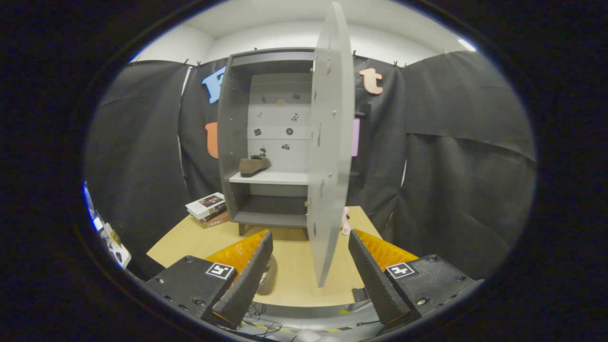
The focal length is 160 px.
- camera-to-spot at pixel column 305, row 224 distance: 0.173 m
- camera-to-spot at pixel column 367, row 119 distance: 0.292 m
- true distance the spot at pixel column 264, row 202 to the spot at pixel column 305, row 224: 0.082 m
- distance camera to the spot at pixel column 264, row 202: 0.224 m
